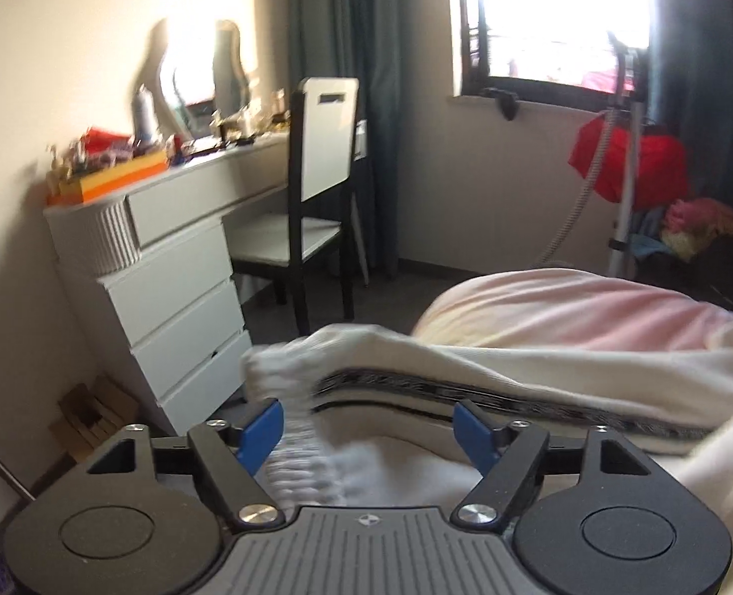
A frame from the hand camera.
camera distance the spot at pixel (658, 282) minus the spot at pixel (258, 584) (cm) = 89
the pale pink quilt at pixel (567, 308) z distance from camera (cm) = 39
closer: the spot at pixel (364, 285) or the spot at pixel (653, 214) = spot at pixel (653, 214)
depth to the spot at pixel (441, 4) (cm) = 129
